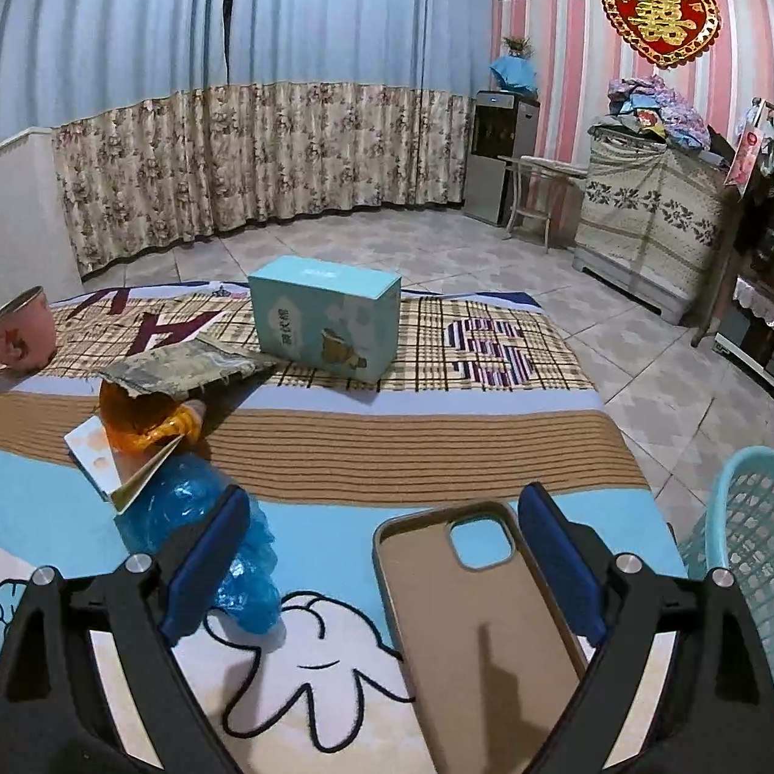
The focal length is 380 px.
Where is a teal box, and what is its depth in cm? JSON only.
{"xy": [323, 317], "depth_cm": 25.9}
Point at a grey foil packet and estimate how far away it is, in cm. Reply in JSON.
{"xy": [185, 368], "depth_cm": 23.2}
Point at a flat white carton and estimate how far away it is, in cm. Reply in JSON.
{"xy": [115, 469], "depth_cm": 19.1}
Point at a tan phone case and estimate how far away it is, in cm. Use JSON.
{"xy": [472, 616], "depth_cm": 14.3}
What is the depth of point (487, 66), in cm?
205.4
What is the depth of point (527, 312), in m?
0.394
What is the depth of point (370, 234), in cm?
212.4
